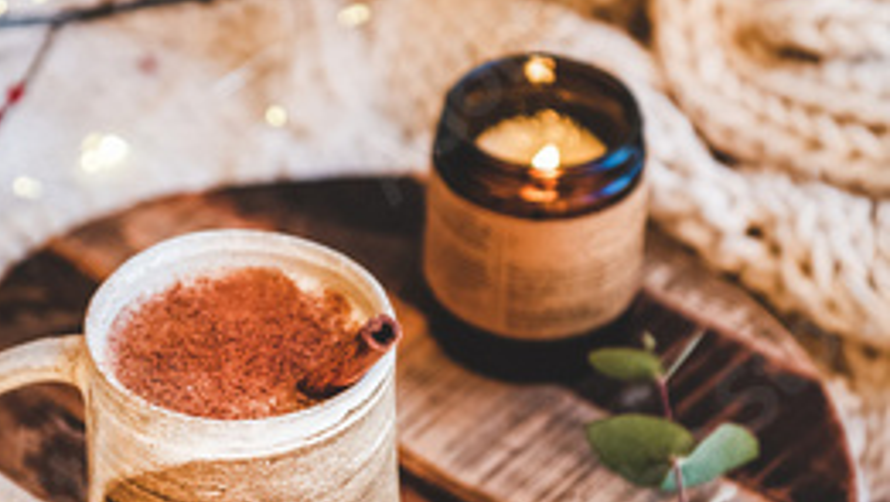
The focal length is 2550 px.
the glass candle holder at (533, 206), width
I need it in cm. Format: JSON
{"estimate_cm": 6.4}
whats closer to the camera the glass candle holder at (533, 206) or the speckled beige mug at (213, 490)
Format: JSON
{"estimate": "speckled beige mug"}
